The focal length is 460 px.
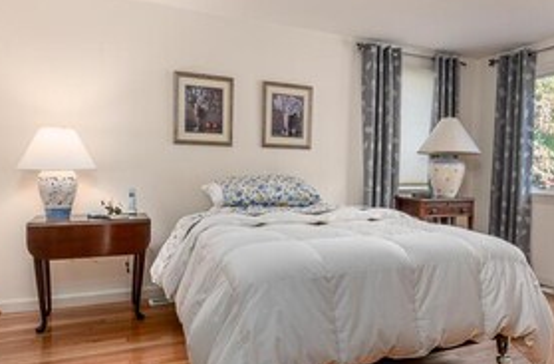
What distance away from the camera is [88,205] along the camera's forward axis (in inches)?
143

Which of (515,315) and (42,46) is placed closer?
(515,315)

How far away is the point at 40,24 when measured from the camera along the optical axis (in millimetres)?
3496

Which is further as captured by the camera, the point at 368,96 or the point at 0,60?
the point at 368,96

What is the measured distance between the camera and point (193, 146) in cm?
383

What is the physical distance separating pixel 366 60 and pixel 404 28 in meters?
0.46

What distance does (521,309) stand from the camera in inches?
81.1

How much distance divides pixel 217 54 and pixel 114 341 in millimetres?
2227

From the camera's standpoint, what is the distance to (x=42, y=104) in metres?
3.53

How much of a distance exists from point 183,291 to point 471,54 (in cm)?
378

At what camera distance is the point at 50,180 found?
3.24m

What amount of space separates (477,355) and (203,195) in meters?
2.36

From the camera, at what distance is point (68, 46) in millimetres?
3558

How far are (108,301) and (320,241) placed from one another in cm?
219

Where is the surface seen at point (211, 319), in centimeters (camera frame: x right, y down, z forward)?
(-22, 51, 178)

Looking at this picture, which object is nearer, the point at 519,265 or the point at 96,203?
the point at 519,265

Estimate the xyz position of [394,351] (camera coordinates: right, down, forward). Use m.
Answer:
(0.51, 0.72, 1.90)

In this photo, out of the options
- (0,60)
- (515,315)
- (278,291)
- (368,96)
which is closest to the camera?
(278,291)

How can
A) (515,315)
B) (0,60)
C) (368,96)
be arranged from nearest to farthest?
(515,315) < (0,60) < (368,96)

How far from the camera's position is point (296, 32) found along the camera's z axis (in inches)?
160

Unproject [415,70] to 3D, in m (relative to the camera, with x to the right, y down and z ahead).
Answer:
(1.44, -1.11, 4.50)

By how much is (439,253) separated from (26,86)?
9.73ft

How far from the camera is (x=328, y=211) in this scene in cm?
310
